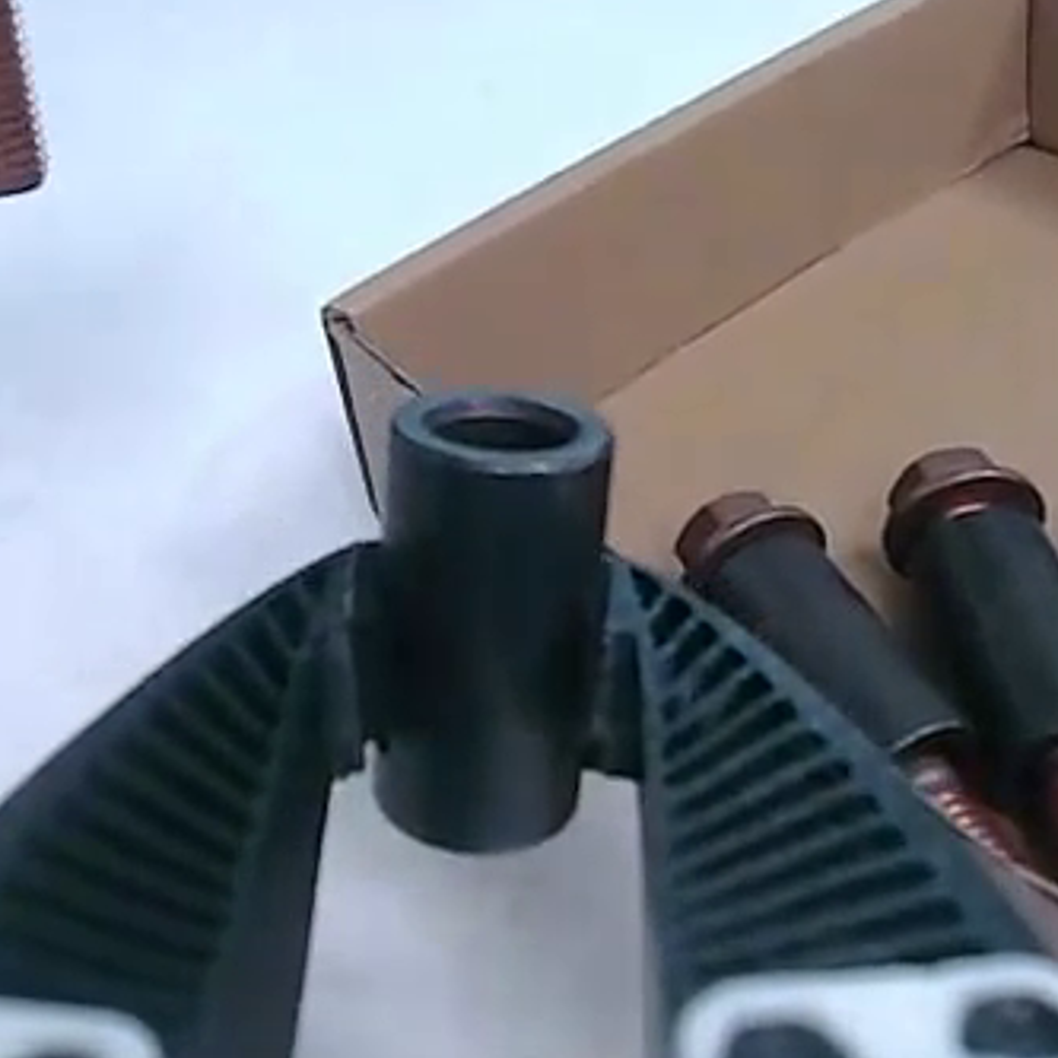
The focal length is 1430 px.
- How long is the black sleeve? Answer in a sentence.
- I'd guess 4.0 centimetres.
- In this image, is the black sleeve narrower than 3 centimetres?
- yes
